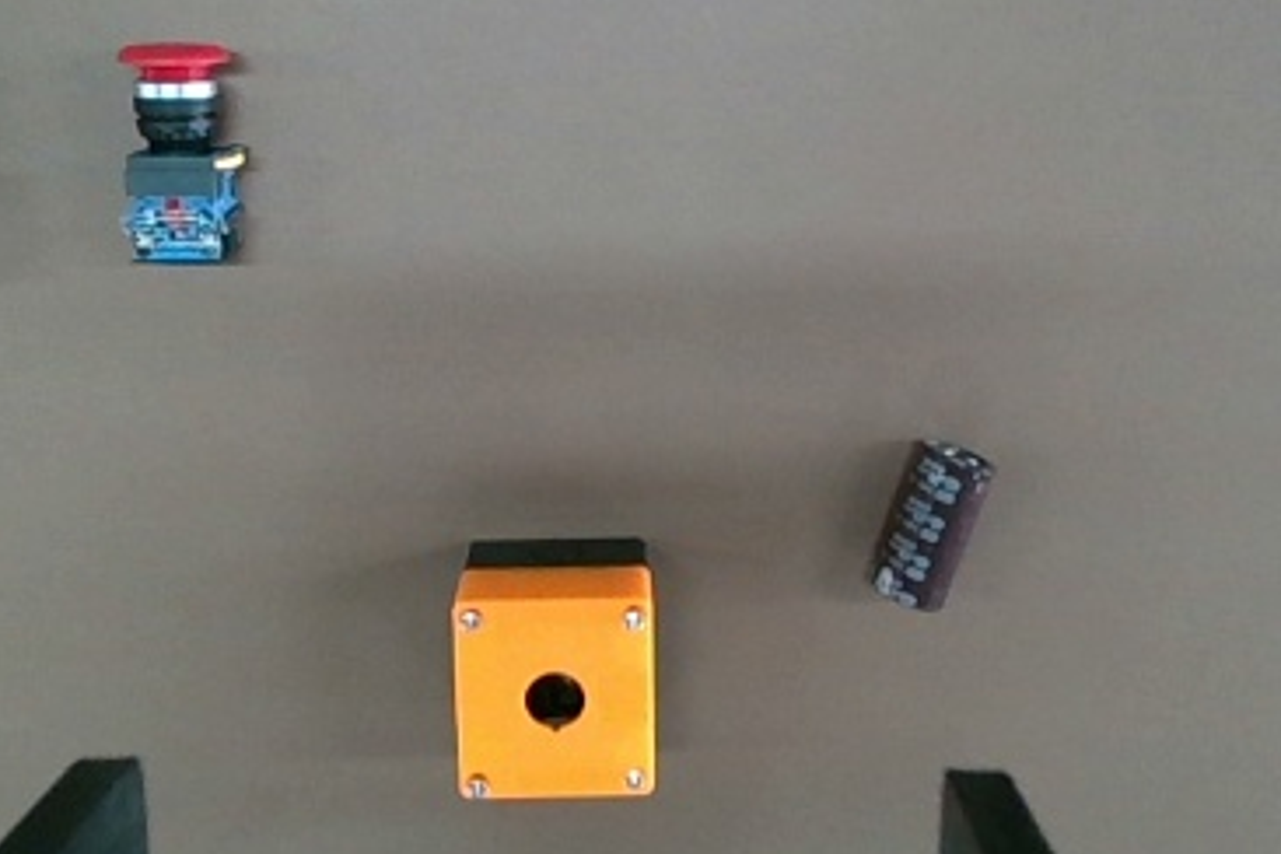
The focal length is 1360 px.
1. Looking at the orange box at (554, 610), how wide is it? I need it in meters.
about 0.071 meters
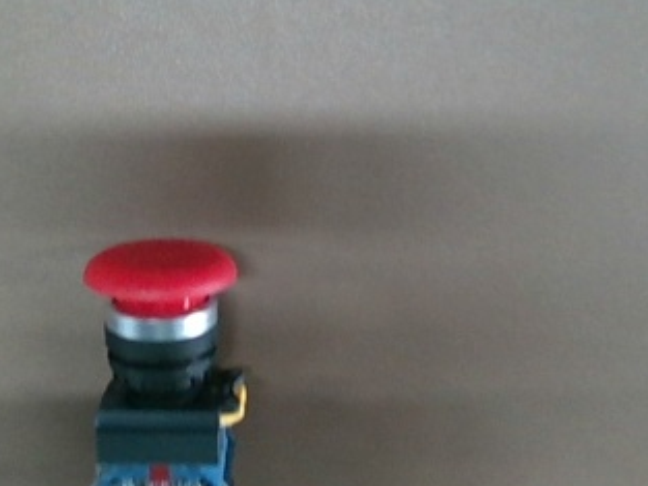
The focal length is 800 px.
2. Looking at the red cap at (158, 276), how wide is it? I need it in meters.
about 0.038 meters
